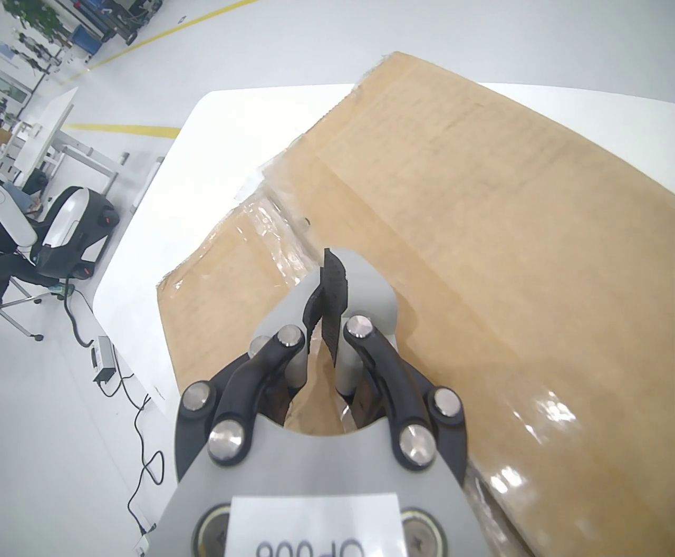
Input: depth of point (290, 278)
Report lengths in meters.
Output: 0.134
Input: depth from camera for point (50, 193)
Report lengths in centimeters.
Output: 293.8
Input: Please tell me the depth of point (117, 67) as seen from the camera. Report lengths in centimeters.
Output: 322.5
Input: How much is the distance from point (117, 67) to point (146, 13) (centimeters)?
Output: 97.6
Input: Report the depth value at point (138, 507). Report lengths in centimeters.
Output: 110.6
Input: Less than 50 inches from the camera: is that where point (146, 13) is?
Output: No.
